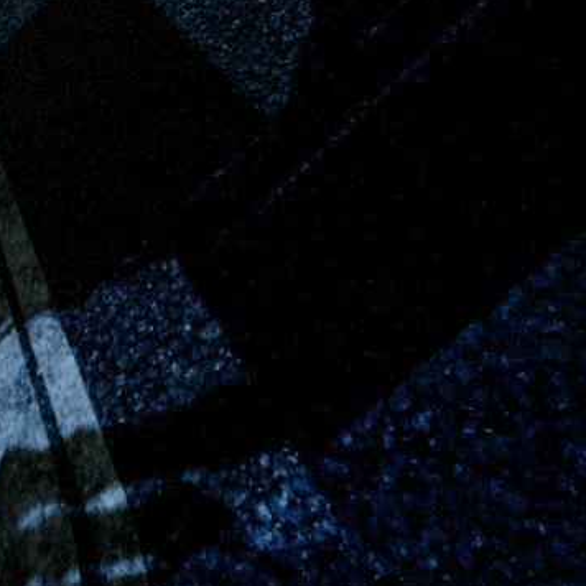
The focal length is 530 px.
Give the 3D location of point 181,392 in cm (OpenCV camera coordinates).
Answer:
(-44, 39, 204)

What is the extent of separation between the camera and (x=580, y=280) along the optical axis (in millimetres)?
1583

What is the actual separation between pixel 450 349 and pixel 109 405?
138 cm

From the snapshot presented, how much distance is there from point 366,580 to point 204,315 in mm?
1094

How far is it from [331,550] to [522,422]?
2.22ft

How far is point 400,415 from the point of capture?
1.67 m

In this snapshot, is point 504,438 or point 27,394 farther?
point 27,394

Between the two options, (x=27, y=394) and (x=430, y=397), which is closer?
(x=430, y=397)

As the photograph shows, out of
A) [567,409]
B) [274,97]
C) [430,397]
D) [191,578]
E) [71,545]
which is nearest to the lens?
[567,409]

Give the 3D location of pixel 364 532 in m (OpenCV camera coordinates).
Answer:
(0.21, 0.71, 1.59)

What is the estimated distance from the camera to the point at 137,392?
2.13 metres

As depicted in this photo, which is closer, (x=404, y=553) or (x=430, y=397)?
(x=404, y=553)

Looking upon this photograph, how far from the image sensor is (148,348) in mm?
2190

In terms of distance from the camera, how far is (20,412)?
2.38 m

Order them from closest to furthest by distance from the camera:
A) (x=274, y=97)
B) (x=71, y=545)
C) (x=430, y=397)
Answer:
(x=430, y=397)
(x=71, y=545)
(x=274, y=97)

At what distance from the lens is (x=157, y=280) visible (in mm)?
2302

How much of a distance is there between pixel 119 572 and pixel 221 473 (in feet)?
1.72

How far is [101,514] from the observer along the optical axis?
6.58 feet

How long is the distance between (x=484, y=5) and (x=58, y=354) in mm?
2342

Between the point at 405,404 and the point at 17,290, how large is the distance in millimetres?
2104

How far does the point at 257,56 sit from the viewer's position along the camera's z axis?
2532 mm

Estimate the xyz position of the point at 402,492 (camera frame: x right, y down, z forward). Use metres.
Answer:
(0.32, 0.59, 1.59)

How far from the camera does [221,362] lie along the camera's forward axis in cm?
201
